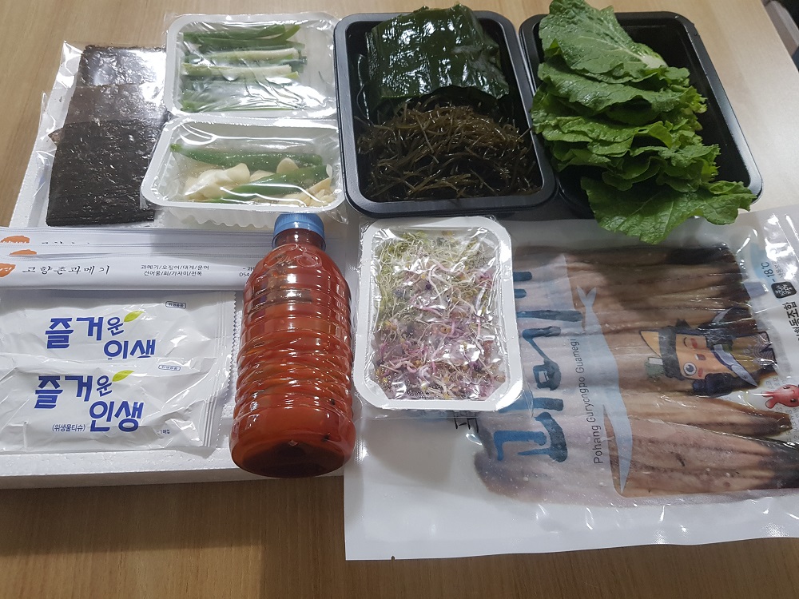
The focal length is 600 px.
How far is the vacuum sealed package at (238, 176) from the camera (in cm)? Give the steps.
Edges: (141, 181), (343, 186)
Actual span ≈ 15.0 cm
Span in pixels = √((343 - 141)² + (186 - 181)²) = 202 px
Depth = focal length × actual span / span in pixels = 600 × 15.0 / 202 = 44.6 cm
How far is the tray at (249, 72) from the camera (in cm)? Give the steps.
Edges: (165, 63), (333, 65)
Actual span ≈ 13.8 cm
Span in pixels = √((333 - 165)² + (65 - 63)²) = 168 px
Depth = focal length × actual span / span in pixels = 600 × 13.8 / 168 = 49.3 cm
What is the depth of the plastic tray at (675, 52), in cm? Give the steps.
Edges: (521, 24), (761, 195)
Actual span ≈ 23.9 cm
Span in pixels = √((761 - 521)² + (195 - 24)²) = 295 px
Depth = focal length × actual span / span in pixels = 600 × 23.9 / 295 = 48.6 cm
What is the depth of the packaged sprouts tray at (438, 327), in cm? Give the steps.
Edges: (437, 218), (437, 411)
Actual span ≈ 12.6 cm
Span in pixels = 411 - 218 = 193 px
Depth = focal length × actual span / span in pixels = 600 × 12.6 / 193 = 39.2 cm
